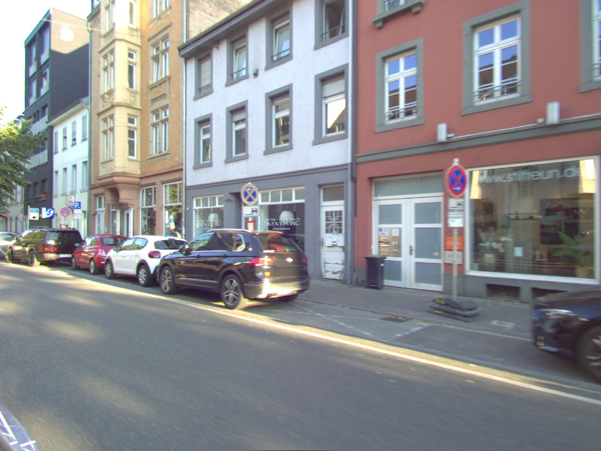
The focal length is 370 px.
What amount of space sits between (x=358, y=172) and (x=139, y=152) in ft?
46.8

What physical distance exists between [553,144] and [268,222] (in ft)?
31.1

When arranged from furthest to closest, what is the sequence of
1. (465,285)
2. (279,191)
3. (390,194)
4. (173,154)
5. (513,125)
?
(173,154)
(279,191)
(390,194)
(465,285)
(513,125)

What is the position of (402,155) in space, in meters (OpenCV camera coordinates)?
(2.75, -1.82, 10.10)

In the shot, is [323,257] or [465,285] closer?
[465,285]

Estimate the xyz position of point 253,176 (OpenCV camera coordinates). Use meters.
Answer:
(-1.78, -1.80, 14.17)

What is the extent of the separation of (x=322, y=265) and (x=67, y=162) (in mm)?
25856

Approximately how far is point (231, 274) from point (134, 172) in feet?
48.3

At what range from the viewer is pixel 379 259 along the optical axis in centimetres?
1028

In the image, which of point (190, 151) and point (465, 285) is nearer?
point (465, 285)

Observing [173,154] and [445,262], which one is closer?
[445,262]

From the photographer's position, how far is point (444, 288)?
31.8ft

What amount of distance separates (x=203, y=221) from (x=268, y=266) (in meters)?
10.8

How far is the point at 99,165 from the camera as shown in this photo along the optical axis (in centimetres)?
2419

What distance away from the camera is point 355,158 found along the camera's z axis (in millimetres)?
11003

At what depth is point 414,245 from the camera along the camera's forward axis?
10.2m

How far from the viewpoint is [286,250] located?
26.2ft

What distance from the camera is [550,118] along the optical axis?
766 centimetres

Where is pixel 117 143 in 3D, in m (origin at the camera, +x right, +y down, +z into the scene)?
(-9.70, -4.23, 19.69)

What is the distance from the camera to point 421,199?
33.1ft

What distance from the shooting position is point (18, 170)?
25.0m

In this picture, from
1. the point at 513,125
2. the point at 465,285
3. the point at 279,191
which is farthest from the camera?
the point at 279,191

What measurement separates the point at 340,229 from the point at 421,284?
150 inches
